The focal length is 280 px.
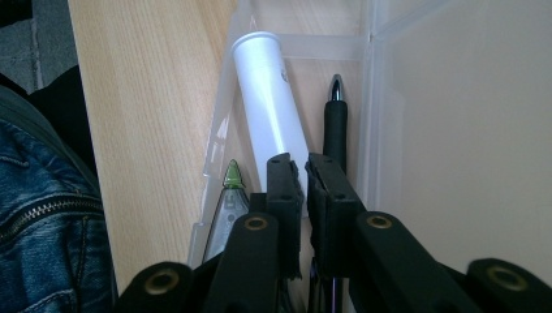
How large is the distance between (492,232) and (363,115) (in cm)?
8.0

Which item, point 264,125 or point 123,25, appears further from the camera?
point 123,25

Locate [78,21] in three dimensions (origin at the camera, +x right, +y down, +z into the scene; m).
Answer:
(-0.128, -0.087, 0.182)

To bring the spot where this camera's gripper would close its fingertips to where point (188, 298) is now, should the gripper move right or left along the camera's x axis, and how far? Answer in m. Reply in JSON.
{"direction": "left", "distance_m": 0.025}

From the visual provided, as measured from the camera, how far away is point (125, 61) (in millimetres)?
172

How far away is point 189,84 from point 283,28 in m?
0.064

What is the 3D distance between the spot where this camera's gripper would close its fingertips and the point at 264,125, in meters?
0.026

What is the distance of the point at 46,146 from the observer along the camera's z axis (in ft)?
0.721

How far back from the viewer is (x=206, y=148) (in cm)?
15.3

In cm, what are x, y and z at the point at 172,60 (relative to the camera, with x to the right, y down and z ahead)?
(-6.1, -5.7, 16.8)

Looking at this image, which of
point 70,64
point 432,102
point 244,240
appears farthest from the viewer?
point 70,64

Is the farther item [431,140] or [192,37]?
[192,37]

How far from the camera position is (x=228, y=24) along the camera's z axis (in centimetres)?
17.0

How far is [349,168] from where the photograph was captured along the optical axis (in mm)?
142

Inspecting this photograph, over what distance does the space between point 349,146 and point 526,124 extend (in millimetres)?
86

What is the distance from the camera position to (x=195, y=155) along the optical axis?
153 millimetres

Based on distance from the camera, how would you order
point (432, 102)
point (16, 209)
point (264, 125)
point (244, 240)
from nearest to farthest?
point (244, 240) < point (264, 125) < point (432, 102) < point (16, 209)

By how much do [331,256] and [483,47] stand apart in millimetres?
145

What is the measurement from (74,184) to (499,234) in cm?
25.1

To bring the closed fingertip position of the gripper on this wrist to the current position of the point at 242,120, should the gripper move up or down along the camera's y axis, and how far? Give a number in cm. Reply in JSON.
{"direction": "up", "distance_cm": 2.6}

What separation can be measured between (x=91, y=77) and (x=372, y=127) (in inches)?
6.59

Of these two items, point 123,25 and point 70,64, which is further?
point 70,64

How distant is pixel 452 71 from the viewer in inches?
5.80

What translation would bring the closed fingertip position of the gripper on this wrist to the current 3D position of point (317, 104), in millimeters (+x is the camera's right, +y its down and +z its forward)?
(13, -34, 40)

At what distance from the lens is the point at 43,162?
0.207 meters

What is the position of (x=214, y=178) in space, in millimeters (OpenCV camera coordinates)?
(-32, 11, 149)

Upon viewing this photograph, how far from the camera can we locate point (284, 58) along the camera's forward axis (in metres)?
0.160
